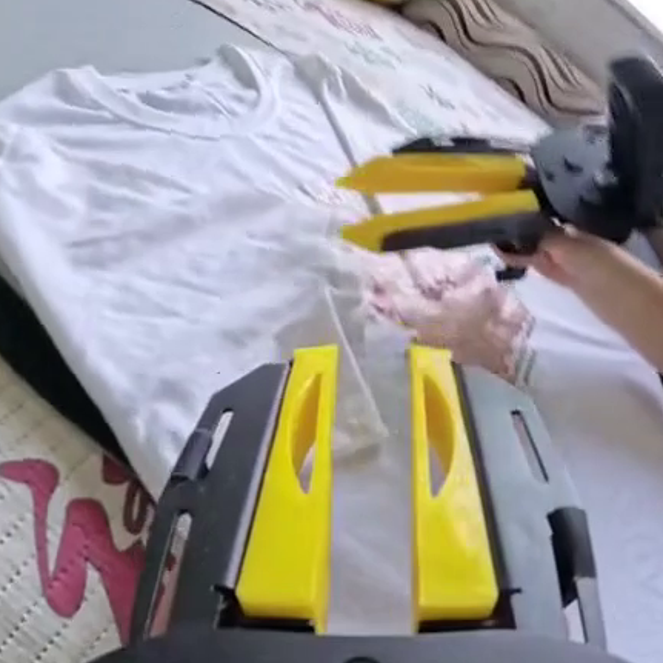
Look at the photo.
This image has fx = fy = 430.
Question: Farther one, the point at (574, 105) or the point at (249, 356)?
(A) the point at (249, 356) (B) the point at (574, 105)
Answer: B

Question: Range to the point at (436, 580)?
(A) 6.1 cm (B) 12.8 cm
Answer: A

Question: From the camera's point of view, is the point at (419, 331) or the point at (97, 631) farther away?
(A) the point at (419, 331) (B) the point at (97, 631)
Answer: A

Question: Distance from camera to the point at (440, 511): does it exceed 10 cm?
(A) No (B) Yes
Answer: A

